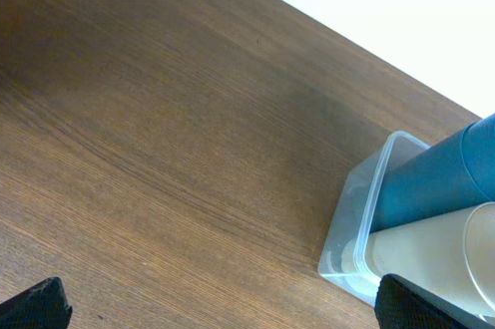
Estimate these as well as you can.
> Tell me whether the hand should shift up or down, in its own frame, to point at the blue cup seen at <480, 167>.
Down.
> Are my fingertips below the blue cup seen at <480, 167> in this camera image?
Yes.
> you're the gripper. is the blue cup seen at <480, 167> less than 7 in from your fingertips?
No.
